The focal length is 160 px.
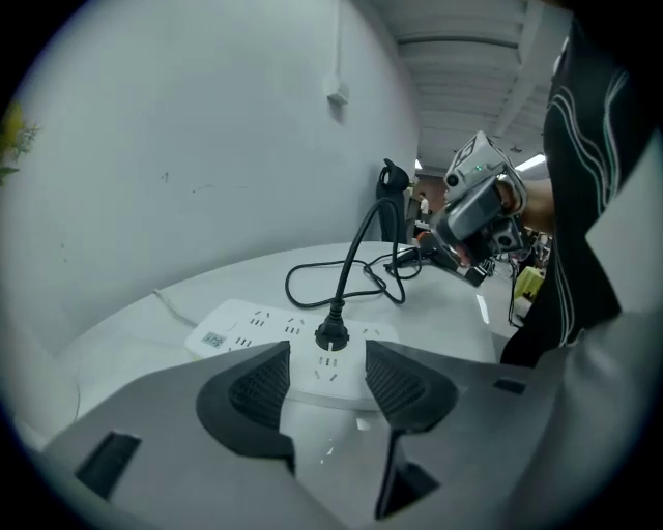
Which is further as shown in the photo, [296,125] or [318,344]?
[296,125]

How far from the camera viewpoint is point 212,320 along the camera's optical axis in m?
0.152

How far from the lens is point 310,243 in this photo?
590 millimetres

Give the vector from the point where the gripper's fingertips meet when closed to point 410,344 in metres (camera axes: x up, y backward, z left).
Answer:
(-0.050, -0.068, -0.094)

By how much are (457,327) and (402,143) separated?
66.11 inches

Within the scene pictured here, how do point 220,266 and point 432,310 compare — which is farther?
point 220,266

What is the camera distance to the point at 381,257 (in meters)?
0.441

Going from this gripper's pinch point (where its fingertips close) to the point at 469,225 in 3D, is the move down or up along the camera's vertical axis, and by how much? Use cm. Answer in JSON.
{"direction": "up", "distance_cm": 8.8}

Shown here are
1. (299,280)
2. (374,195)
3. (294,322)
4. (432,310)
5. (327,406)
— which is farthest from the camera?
(374,195)

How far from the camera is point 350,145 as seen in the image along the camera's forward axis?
2.010 feet

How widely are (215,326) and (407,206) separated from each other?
62.25 inches

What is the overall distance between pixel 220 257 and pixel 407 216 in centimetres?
157.2

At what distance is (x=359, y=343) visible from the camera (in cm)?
15.0

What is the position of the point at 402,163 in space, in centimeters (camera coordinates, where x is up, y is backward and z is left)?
(100.9, -130.3, -69.3)

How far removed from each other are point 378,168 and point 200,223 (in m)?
1.023

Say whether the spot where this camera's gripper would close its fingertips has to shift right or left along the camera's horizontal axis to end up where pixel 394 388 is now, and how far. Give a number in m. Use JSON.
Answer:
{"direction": "right", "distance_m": 0.024}

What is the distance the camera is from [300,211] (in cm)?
51.0

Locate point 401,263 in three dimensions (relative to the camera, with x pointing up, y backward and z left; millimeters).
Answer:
(4, -391, -183)

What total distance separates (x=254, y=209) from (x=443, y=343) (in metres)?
0.485

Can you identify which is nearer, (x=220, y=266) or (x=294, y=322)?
(x=294, y=322)

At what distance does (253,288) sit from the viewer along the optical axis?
10.54 inches

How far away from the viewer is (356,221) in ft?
2.776

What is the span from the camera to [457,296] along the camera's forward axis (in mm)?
280

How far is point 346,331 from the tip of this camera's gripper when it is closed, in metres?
0.043

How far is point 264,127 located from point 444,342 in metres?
0.593

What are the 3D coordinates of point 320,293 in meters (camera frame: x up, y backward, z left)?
(-0.050, -0.272, 0.020)

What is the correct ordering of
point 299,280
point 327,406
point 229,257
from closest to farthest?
point 327,406 < point 299,280 < point 229,257
